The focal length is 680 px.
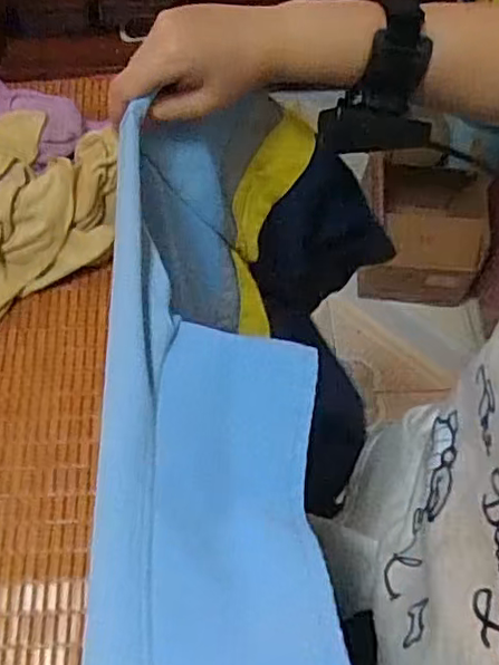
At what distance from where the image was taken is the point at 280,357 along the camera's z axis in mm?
356

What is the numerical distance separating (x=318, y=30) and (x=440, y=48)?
0.075 metres

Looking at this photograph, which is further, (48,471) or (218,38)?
(48,471)

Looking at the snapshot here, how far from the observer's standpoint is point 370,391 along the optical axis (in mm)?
1511

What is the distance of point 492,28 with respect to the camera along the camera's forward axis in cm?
40.9

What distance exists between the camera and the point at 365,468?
588mm

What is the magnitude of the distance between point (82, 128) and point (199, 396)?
877mm

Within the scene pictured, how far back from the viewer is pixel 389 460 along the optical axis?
55.0 centimetres

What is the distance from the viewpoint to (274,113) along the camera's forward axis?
473 millimetres

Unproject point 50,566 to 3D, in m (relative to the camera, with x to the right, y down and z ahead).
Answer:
(-0.237, 0.274, 0.829)

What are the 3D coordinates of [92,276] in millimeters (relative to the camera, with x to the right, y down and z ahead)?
(-229, -83, 975)

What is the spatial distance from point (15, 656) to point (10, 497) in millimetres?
171

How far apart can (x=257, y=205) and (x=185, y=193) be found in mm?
78

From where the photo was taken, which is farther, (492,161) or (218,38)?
(492,161)

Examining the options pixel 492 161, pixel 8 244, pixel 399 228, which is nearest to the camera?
pixel 492 161

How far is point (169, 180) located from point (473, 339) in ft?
4.080

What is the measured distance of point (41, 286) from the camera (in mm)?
957

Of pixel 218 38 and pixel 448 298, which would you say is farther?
pixel 448 298

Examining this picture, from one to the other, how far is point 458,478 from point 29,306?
736mm

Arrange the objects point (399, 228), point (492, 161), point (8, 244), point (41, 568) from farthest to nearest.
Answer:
point (399, 228) → point (8, 244) → point (41, 568) → point (492, 161)

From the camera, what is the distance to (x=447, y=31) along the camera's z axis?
0.409 meters

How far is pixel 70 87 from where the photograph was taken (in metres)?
1.161

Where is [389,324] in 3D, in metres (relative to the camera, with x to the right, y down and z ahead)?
(0.304, -0.024, 1.556)
